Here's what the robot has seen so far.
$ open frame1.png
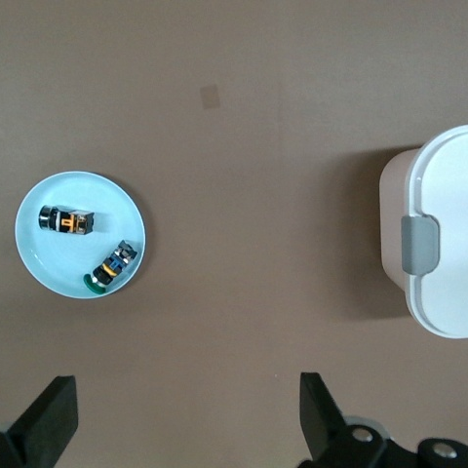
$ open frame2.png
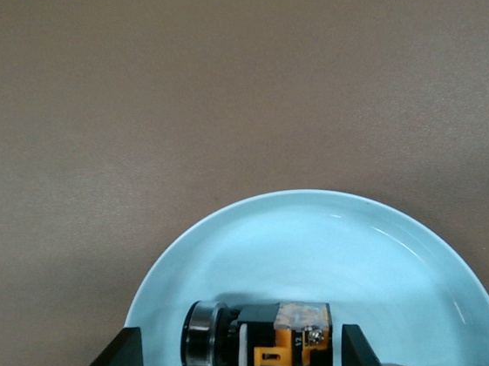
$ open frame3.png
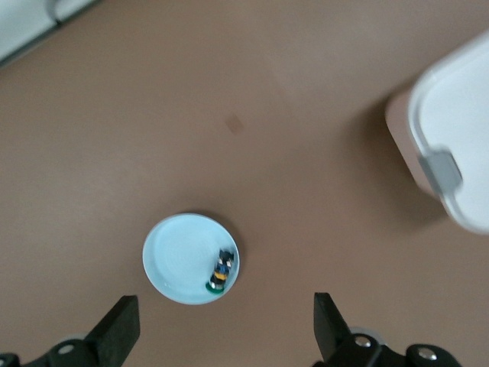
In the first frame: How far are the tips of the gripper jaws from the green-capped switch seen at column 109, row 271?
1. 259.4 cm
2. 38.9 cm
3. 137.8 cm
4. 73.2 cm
2

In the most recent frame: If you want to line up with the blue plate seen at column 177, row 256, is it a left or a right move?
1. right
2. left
2

